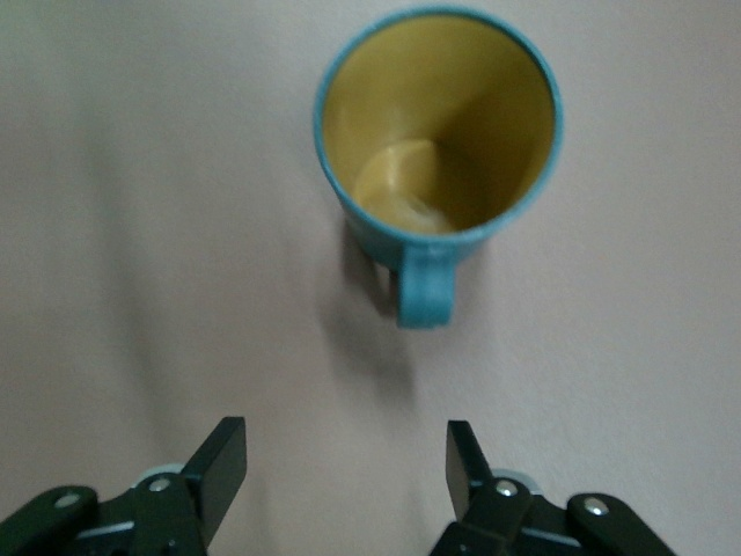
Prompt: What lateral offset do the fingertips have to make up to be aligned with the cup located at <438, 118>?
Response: Close to 0.041 m to the right.

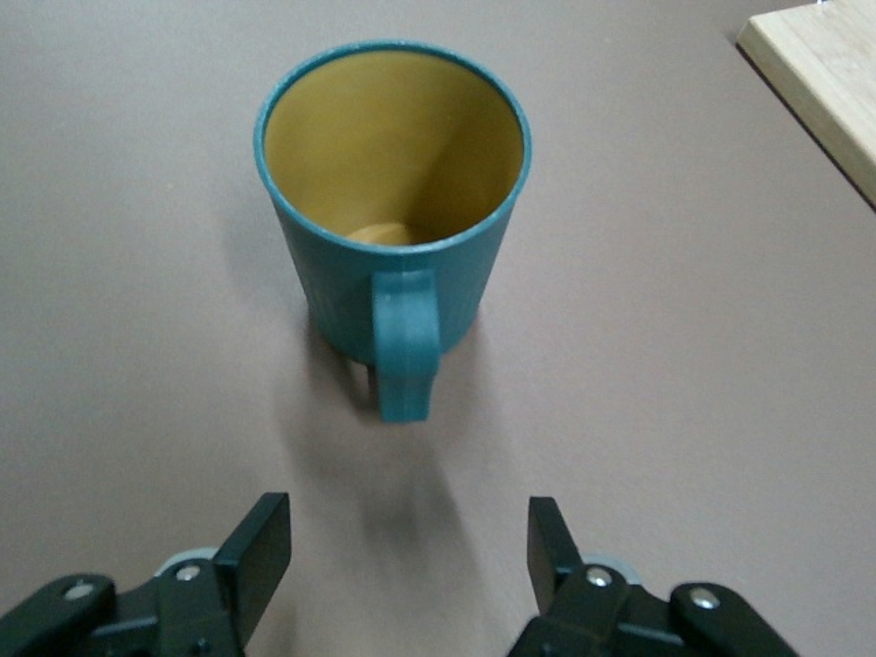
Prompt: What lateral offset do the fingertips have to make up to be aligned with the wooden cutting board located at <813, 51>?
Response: Close to 0.236 m to the right.

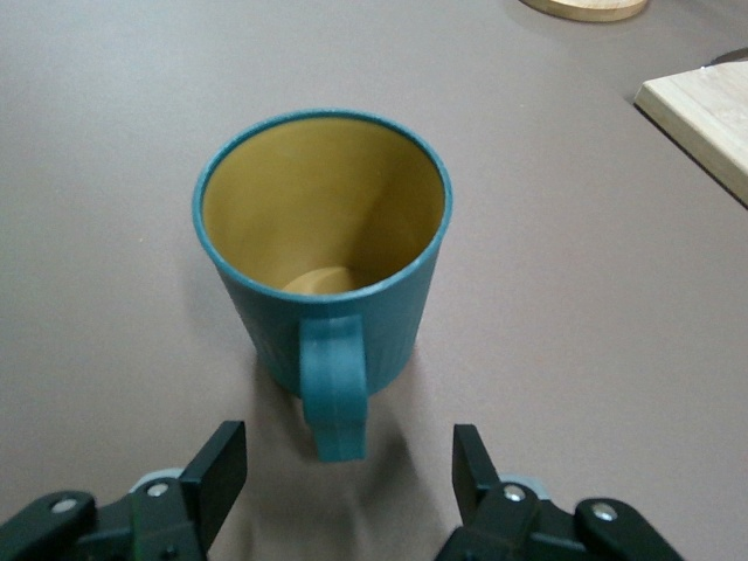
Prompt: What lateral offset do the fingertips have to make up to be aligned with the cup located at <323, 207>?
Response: Close to 0.014 m to the left.

